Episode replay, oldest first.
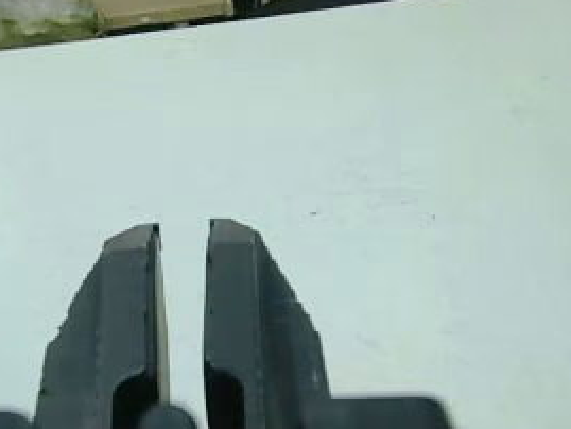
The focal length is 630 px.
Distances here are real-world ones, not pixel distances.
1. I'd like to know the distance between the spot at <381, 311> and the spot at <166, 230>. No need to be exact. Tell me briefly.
Just about 11 cm.
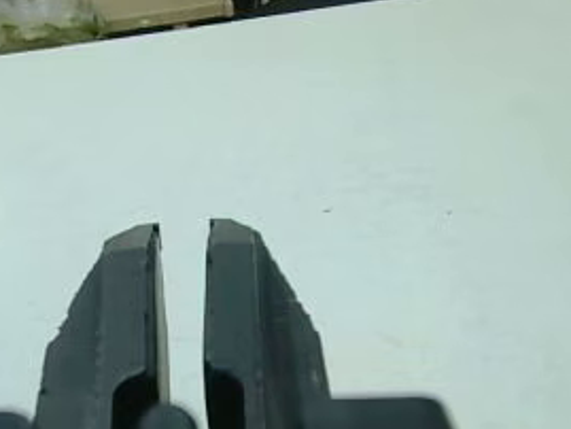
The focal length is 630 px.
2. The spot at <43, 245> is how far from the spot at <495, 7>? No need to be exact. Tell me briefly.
roughly 43 cm
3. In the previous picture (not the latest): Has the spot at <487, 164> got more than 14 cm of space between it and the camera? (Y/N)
Y
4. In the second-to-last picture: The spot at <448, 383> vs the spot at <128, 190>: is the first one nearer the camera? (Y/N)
Y
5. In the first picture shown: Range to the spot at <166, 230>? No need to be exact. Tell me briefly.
Around 28 cm.
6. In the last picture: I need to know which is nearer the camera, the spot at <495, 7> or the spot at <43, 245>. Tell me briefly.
The spot at <43, 245>, by the look of it.
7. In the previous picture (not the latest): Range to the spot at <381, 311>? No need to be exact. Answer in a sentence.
The camera is 22 cm from the spot at <381, 311>.
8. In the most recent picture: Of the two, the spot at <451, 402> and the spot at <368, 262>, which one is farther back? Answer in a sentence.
The spot at <368, 262> is further away.
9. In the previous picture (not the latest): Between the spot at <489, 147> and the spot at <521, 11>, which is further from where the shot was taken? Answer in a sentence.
It would be the spot at <521, 11>.
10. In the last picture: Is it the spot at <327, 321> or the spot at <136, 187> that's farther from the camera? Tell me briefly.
Farther: the spot at <136, 187>
